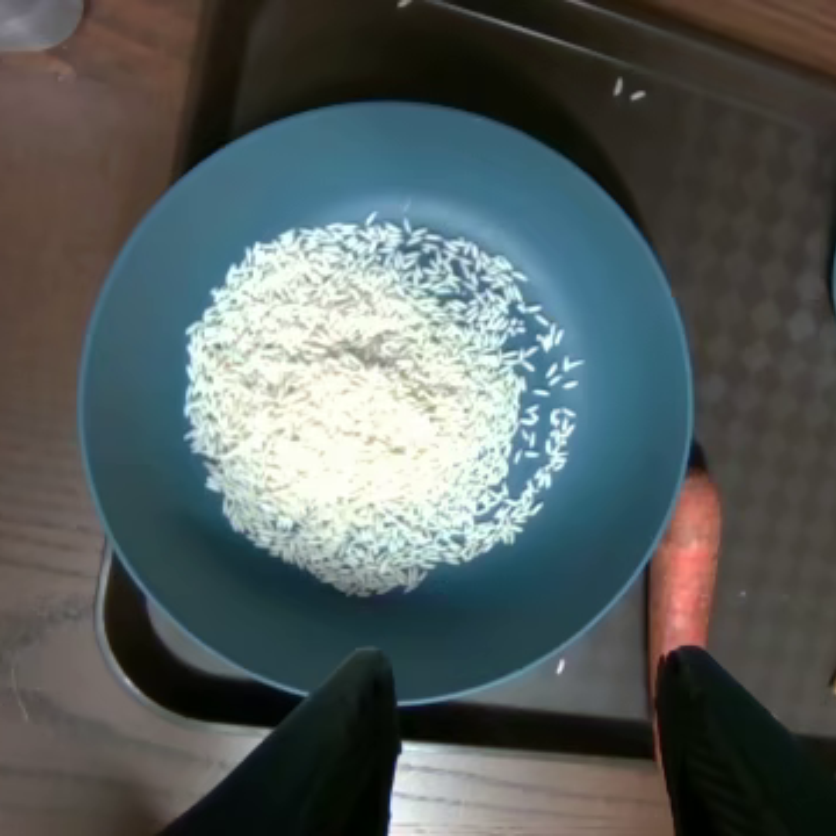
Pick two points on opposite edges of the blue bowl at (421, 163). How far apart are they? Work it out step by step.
Physical size ≈ 20.5 cm
Edges: (80, 402), (690, 402)
Size in the image = 690 - 80 = 610 px
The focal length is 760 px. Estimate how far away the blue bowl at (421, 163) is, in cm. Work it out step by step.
Distance = focal length · physical size / size in the image = 760 · 20.5 / 610 = 25.5 cm
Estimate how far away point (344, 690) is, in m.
0.079
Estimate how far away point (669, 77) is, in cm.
30.5
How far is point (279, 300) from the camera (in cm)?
27.9
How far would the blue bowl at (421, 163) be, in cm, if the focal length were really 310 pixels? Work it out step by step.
Distance = focal length · physical size / size in the image = 310 · 20.5 / 610 = 10.4 cm
